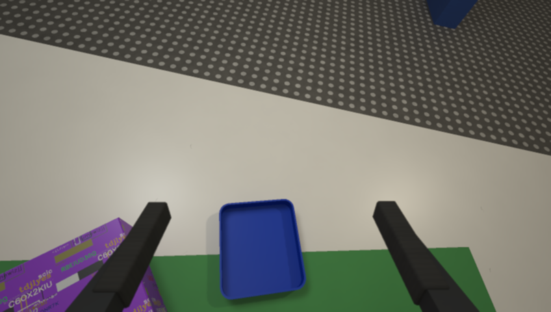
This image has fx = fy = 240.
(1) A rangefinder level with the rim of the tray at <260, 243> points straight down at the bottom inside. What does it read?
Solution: 1.2 centimeters
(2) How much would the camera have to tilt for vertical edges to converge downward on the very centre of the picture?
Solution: 31°
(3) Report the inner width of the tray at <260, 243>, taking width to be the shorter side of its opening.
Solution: 7.2 centimeters
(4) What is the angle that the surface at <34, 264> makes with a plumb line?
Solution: 90°
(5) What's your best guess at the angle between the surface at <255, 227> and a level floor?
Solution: 0°
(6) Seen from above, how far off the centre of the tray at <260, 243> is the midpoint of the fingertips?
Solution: 0.9 centimeters
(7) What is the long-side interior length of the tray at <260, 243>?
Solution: 8.1 centimeters
